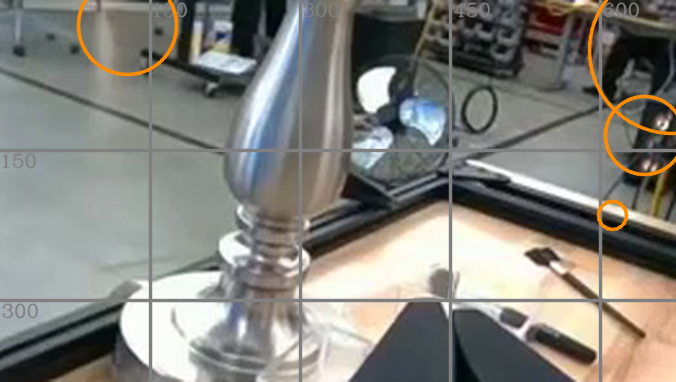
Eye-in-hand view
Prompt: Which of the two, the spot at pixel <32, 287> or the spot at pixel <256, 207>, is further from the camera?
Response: The spot at pixel <32, 287>

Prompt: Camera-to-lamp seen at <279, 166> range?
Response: 38.4 cm

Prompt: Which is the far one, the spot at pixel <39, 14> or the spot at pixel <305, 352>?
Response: The spot at pixel <39, 14>

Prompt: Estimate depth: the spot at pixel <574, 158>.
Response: 335.9 cm

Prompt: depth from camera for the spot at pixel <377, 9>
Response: 351.5 cm

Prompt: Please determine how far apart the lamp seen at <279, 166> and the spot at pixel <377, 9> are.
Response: 322.7 cm

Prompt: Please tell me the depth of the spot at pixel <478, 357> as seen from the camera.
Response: 8.7 cm

